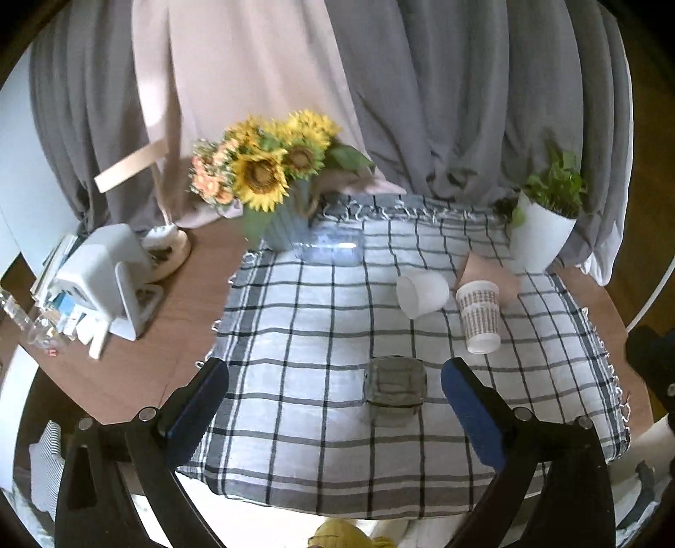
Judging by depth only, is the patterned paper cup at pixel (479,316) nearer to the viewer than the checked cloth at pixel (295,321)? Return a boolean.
true
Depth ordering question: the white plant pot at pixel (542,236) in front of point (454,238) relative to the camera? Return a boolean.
true
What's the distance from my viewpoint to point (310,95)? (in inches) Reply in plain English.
16.2 in.
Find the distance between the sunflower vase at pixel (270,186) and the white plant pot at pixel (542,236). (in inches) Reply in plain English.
About 19.4 in, straight-line.
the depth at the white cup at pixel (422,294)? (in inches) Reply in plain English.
Its depth is about 13.5 in.
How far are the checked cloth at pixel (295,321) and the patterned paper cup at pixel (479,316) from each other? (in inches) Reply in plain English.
Just about 10.6 in.
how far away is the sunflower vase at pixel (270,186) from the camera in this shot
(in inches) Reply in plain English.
Roughly 13.5 in.
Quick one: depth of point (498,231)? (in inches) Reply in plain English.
Roughly 20.8 in from the viewpoint.
